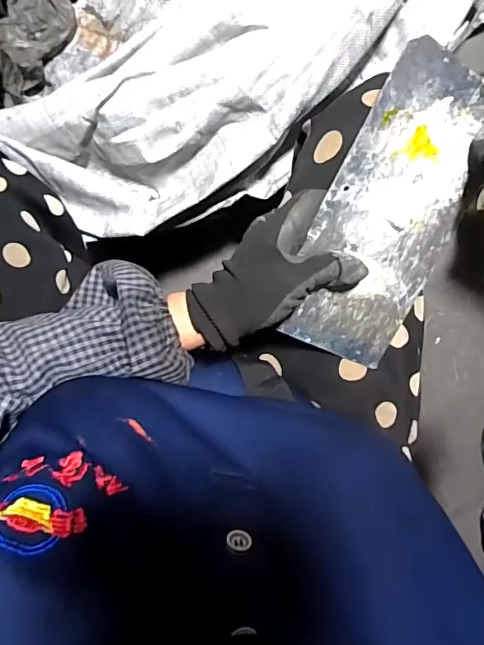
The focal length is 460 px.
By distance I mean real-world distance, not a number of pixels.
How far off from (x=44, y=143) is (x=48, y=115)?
4.0 cm

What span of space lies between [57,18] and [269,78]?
1.309ft

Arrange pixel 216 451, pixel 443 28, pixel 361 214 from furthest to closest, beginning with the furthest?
pixel 443 28, pixel 361 214, pixel 216 451

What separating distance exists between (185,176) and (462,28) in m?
0.41

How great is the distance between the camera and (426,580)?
227 millimetres

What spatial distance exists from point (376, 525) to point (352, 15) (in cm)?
45.7

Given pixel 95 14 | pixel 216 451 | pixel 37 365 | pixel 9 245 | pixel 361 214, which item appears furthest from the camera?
pixel 95 14

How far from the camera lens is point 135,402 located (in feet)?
0.89

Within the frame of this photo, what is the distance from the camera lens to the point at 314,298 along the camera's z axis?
1.181ft

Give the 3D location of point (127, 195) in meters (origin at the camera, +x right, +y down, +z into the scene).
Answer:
(-0.138, -0.155, 0.552)

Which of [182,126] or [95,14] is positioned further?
[95,14]

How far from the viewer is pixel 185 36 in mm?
470

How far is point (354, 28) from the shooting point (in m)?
0.44

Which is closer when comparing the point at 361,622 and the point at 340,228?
the point at 361,622

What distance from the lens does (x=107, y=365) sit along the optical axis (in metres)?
0.32

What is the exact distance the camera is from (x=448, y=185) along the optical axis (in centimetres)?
35.3

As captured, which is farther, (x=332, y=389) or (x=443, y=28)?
(x=443, y=28)

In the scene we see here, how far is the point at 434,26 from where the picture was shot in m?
0.53

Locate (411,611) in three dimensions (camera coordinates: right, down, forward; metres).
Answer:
(0.075, 0.125, 0.213)

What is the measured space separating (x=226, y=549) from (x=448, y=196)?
11.81 inches

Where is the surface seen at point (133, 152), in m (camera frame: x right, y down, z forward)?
(-0.123, -0.194, 0.514)

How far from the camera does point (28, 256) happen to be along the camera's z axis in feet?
1.48

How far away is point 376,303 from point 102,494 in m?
0.25
